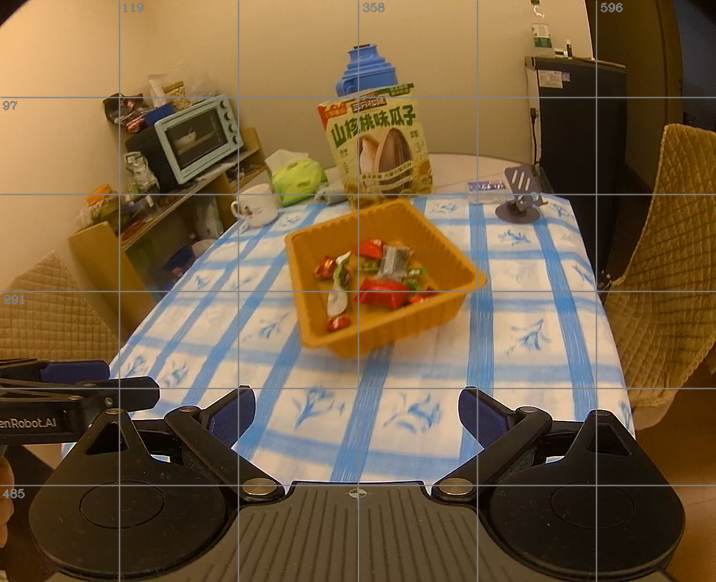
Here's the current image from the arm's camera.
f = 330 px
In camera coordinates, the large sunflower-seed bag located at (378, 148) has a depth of 62 centimeters.
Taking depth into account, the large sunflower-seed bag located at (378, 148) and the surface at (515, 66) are 82 centimeters apart.
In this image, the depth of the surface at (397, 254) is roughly 51 centimeters.
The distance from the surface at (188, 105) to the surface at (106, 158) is 43 centimeters.
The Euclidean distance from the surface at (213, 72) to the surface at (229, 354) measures 150 centimeters.
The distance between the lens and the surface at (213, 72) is 119 centimeters.
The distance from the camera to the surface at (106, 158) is 103 centimeters.
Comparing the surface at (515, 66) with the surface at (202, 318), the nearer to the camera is the surface at (202, 318).
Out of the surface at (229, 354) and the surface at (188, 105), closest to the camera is the surface at (229, 354).
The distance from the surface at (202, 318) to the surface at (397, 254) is 35 centimeters.
